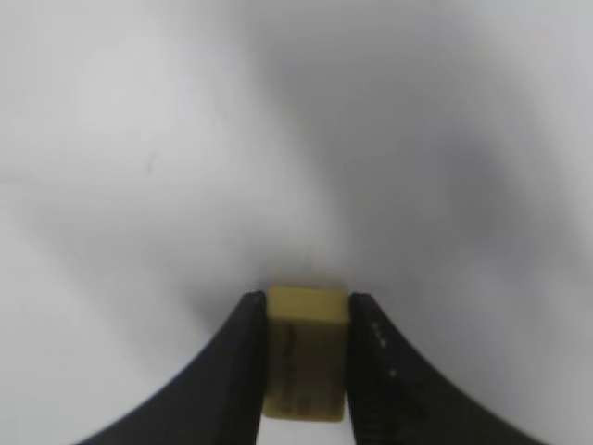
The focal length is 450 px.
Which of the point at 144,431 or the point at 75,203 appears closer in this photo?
the point at 144,431

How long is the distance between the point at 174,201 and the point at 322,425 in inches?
3.31

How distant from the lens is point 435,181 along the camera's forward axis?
112 mm

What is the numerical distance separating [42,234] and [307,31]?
8.4 cm

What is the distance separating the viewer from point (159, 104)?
10.5 centimetres

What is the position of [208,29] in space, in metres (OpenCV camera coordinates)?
(-0.019, -0.038, 0.099)

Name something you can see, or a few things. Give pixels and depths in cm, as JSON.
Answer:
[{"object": "small yellow eraser", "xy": [306, 357], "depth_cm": 10.9}]

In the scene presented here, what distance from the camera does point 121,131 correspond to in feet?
0.354

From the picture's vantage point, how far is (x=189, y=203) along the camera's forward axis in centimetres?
11.5

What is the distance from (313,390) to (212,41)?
0.085 metres

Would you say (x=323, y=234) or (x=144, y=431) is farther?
(x=323, y=234)

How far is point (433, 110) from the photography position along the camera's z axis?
0.345 feet

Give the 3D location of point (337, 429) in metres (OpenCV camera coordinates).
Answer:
(0.013, 0.070, 0.143)

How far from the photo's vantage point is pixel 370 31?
0.099 metres

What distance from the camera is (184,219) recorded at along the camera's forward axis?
0.116m

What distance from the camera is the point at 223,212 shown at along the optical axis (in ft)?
0.380
